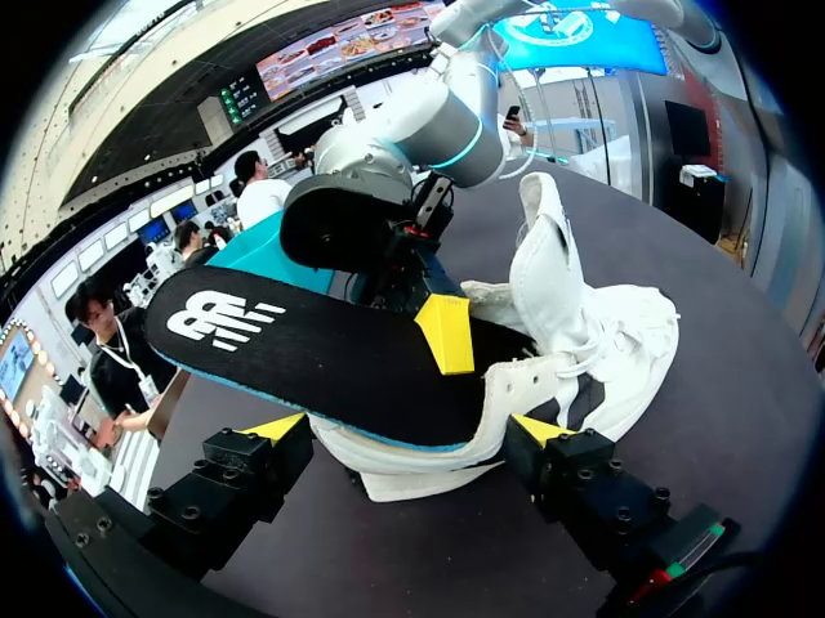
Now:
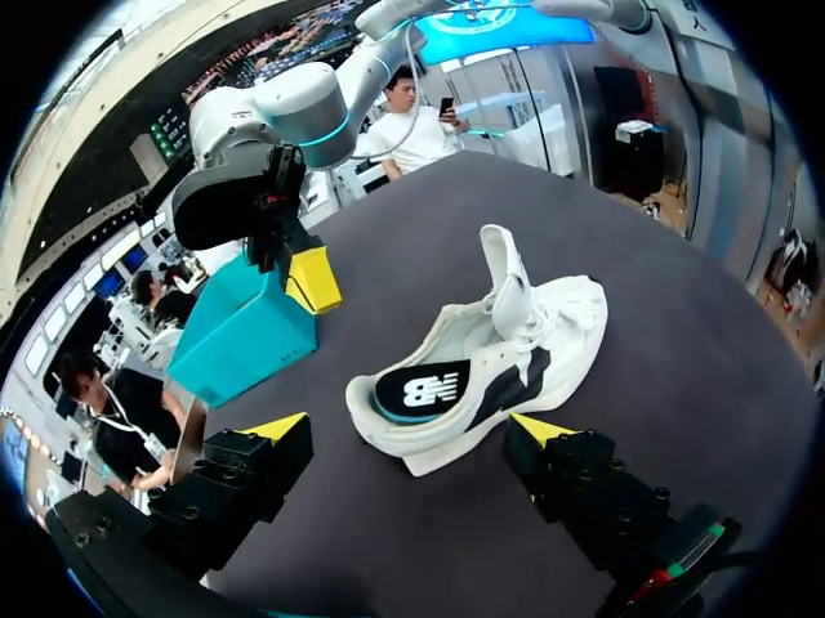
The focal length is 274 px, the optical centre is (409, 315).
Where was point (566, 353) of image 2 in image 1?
[625, 387]
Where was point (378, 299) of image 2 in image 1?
hidden
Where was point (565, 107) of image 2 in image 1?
[633, 140]
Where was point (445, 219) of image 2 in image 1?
[494, 214]
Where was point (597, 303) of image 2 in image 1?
[668, 323]
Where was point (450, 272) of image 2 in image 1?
[489, 266]
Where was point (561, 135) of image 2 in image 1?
[626, 168]
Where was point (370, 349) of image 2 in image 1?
hidden
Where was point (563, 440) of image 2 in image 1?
on the gripper
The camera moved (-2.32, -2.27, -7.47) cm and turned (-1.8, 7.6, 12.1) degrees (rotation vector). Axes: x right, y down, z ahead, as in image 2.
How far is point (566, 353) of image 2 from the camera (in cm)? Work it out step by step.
Match in image 1: (625, 387)
Lens distortion: too large to triangulate
Depth by eye: about 21.7 cm
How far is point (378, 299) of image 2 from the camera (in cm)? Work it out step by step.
Match in image 1: hidden, so can't triangulate
Depth by eye: about 46.5 cm
